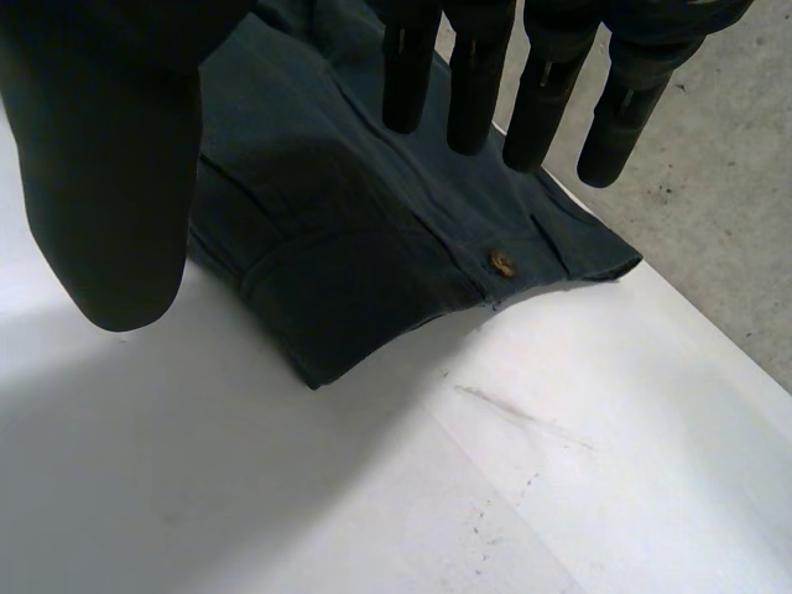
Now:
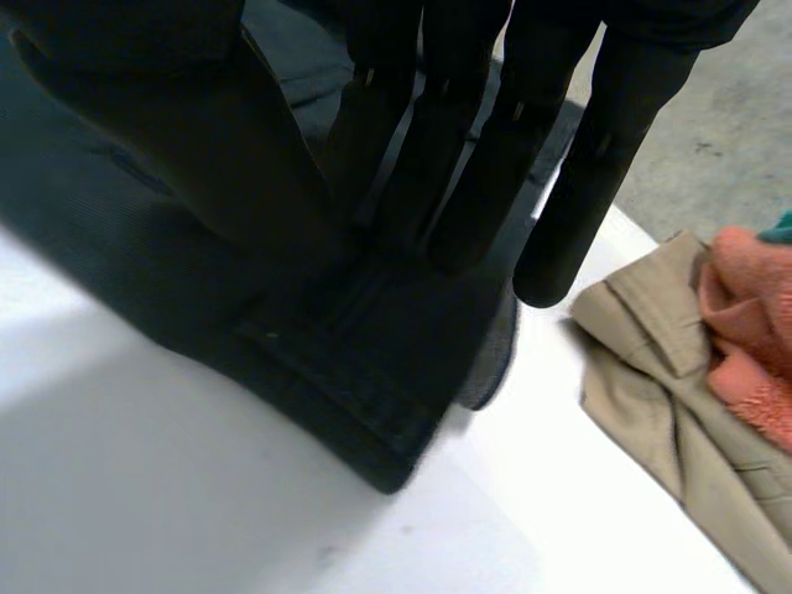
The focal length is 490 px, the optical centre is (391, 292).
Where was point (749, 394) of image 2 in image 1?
out of view
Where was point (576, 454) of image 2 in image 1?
out of view
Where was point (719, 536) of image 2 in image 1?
out of view
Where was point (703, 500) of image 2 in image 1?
out of view
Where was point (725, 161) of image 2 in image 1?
out of view
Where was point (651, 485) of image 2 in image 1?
out of view
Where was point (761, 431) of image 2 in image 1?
out of view
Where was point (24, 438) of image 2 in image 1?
out of view
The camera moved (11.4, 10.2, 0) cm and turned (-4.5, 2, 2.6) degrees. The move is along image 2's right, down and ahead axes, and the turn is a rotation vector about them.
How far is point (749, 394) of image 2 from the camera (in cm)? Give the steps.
Same point in image 1: out of view, so can't triangulate
Depth ≈ 18.2 cm
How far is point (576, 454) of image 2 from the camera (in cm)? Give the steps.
Same point in image 1: out of view, so can't triangulate
Depth ≈ 18.7 cm
